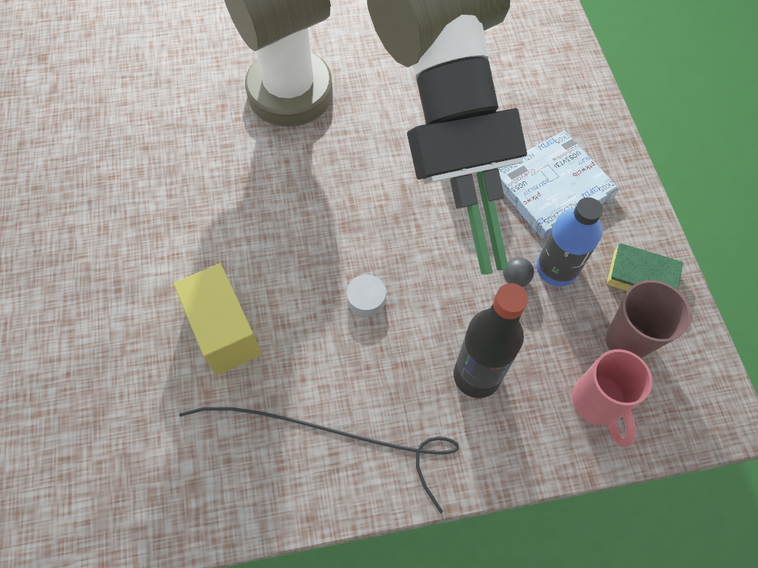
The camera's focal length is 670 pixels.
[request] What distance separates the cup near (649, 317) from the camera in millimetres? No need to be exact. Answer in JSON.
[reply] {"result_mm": 842}
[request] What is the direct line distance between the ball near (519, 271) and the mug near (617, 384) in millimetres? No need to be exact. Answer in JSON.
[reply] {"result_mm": 184}
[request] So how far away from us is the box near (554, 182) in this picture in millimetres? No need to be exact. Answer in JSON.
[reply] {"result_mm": 943}
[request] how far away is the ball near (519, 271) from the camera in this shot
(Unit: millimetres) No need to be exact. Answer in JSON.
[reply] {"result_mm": 863}
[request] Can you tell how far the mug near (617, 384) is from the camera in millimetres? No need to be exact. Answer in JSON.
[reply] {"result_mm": 831}
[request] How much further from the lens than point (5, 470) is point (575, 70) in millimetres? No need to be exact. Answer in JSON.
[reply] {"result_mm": 279}
